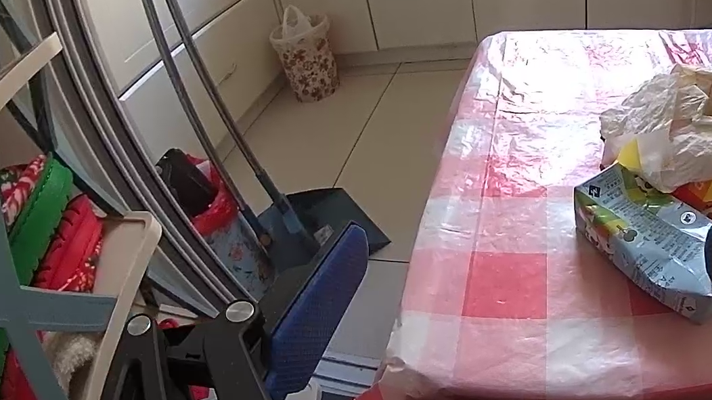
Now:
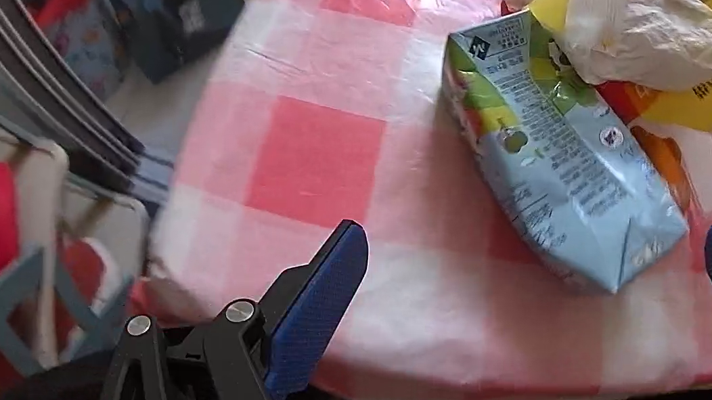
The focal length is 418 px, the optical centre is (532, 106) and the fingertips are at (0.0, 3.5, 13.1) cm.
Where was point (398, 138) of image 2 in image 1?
[557, 261]
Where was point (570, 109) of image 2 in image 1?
[659, 210]
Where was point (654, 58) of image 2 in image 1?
[698, 163]
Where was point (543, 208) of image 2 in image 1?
[656, 267]
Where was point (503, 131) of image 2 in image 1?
[621, 232]
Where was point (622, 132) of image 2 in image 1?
[694, 213]
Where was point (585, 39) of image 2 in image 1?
[655, 167]
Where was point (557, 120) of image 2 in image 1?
[652, 219]
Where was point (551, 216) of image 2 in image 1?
[663, 270]
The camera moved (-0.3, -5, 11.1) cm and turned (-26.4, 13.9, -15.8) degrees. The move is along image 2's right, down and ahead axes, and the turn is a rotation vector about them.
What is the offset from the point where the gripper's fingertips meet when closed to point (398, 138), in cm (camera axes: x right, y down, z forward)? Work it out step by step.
In image 1: (557, 261)
Lens distortion: too large to triangulate
Depth ~ 19.0 cm
Right of the camera ~ -6.3 cm
Down from the camera ~ 1.5 cm
Offset = (right, down, depth) - fingertips = (-6.3, 1.5, 19.0) - (0.0, 3.5, 13.1) = (-6.3, -2.0, 5.9) cm
Between the fingers? no
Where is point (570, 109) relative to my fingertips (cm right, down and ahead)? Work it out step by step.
In image 1: (659, 210)
Lens distortion: too large to triangulate
Depth ~ 18.4 cm
Right of the camera = (x - centre x) * depth / focal length = (570 - 532) * 18.4 / 418 = 1.7 cm
Down from the camera = (y - centre y) * depth / focal length = (109 - 106) * 18.4 / 418 = 0.1 cm
Offset = (right, down, depth) - fingertips = (1.7, 0.1, 18.4) - (0.0, 3.5, 13.1) = (1.7, -3.4, 5.3) cm
Between the fingers? no
